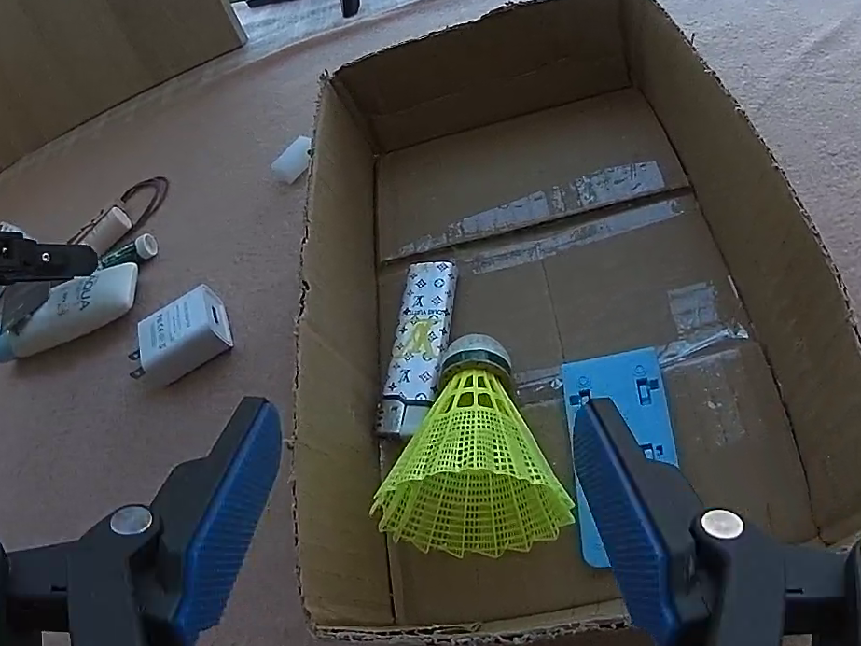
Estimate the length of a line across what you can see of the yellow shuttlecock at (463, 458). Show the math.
Physical size ≈ 5.2 cm
Endpoints: (373, 498), (529, 429)
Size in pixels = √((529 − 373)² + (498 − 429)²) = 171 px
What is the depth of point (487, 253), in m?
0.262
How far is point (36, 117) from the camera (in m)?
0.531
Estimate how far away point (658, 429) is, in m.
0.183
